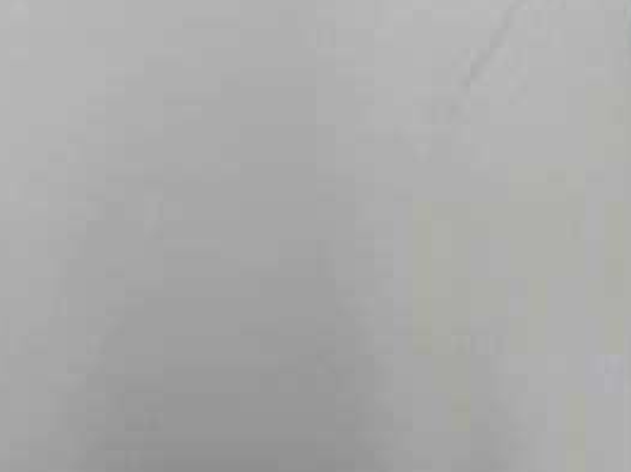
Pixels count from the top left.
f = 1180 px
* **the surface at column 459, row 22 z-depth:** 30.2 centimeters
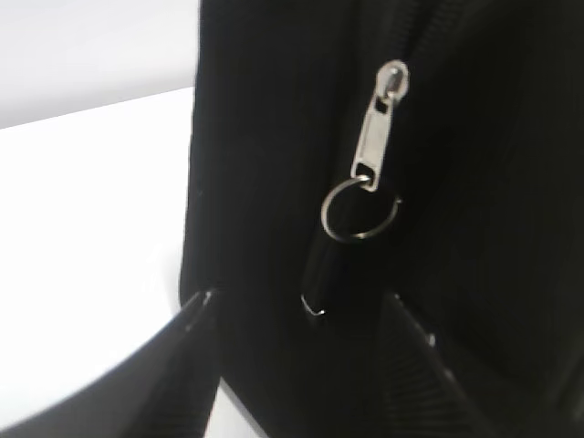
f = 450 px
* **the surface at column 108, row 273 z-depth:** 24.0 centimeters
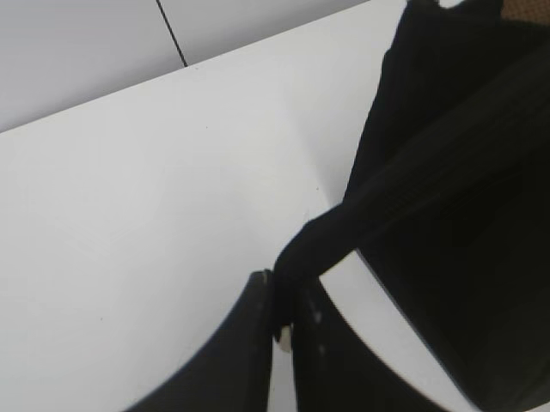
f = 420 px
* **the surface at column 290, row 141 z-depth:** 35.3 centimeters
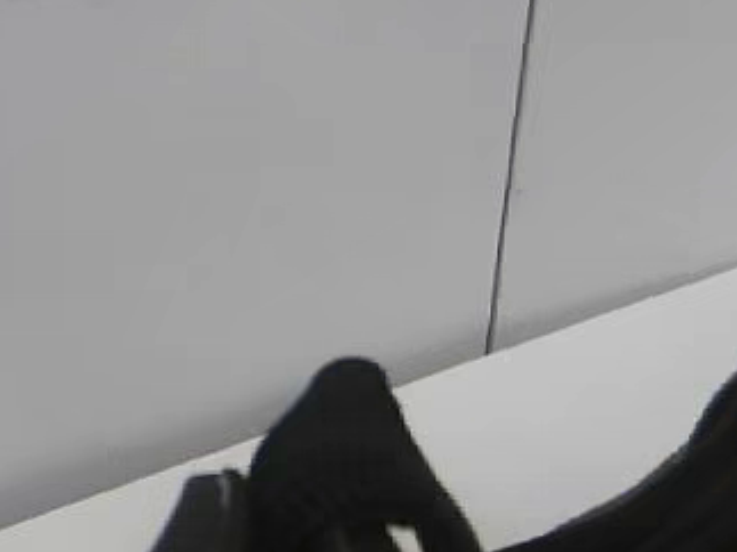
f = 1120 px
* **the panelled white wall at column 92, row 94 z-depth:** 41.7 centimeters
